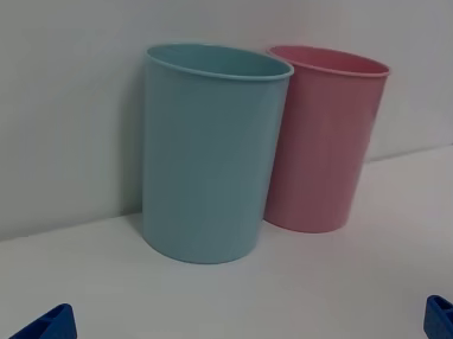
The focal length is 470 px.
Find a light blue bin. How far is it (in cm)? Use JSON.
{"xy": [211, 134], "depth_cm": 46.8}
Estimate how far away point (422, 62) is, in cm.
86.6
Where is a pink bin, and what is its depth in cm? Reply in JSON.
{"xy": [330, 113], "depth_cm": 55.9}
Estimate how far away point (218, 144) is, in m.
0.474
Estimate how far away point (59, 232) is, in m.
0.559
